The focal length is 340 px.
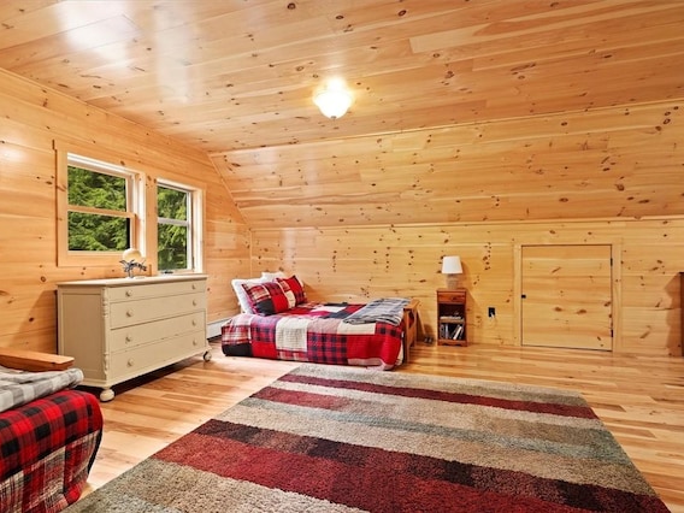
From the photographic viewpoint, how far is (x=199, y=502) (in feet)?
4.98

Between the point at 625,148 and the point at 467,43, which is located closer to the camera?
the point at 467,43

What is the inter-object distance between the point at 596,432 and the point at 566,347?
2152 mm

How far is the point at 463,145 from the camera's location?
3463 millimetres

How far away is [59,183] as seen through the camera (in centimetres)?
281

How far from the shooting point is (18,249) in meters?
2.55

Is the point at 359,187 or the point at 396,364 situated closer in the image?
the point at 396,364

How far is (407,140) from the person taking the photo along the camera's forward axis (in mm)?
3549

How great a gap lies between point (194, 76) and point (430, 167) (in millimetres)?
2419

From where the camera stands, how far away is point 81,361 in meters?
2.64

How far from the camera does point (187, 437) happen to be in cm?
206

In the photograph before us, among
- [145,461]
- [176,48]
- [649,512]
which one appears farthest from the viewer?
[176,48]

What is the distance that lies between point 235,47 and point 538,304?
3975 millimetres

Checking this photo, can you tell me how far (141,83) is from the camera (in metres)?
2.67

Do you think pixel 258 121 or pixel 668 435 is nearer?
pixel 668 435

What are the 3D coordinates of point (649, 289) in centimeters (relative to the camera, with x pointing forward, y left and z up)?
(358, -337, -36)

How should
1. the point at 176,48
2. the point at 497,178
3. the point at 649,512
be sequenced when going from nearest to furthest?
the point at 649,512 → the point at 176,48 → the point at 497,178

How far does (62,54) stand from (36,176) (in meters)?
0.92

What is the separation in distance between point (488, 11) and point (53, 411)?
289 cm

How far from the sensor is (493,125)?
3.25 meters

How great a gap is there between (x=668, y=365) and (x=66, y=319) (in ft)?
17.4

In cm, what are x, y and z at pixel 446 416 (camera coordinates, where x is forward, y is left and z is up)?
(225, -70, -107)

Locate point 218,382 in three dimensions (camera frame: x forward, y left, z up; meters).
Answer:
(2.98, 1.05, -1.08)
